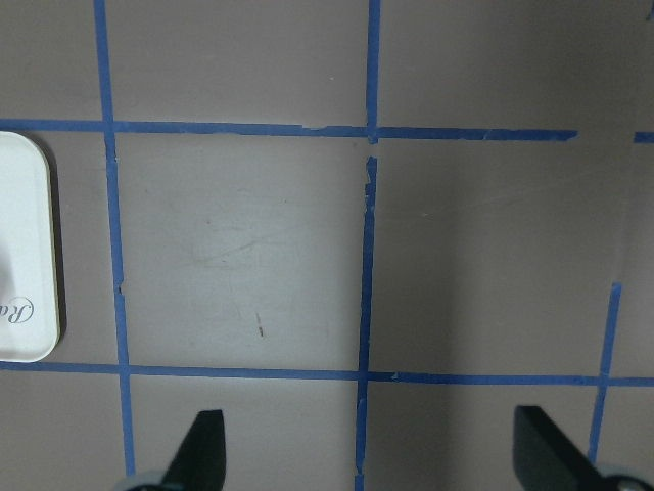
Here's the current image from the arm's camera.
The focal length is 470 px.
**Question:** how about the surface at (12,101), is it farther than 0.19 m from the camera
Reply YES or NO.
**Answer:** YES

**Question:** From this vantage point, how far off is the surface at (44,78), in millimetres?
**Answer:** Maybe 427 mm.

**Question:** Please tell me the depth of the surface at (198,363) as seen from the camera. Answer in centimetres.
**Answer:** It's about 48.1 cm away.

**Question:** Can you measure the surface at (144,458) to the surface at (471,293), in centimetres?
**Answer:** It comes to 38.5 cm.

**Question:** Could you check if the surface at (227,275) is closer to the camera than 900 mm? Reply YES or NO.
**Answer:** YES

